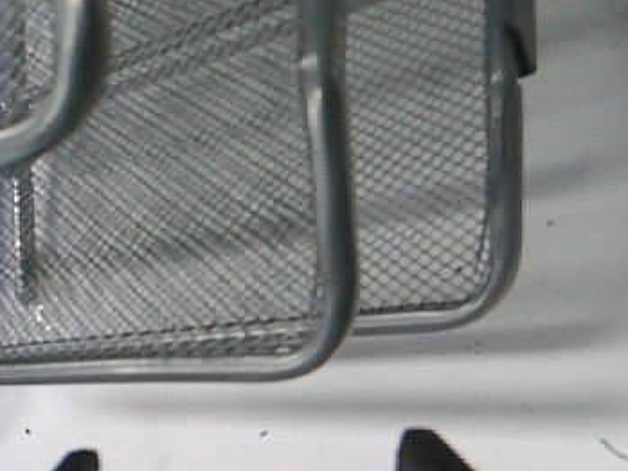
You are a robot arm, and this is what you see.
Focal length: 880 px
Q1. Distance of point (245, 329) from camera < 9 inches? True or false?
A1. True.

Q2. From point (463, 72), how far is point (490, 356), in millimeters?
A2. 82 millimeters.

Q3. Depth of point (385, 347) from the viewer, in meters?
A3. 0.272 meters.

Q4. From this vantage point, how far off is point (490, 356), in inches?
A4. 9.8 inches.

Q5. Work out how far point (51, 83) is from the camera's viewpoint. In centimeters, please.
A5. 11.7 centimeters.

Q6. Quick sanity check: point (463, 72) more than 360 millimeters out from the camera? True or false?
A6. False.

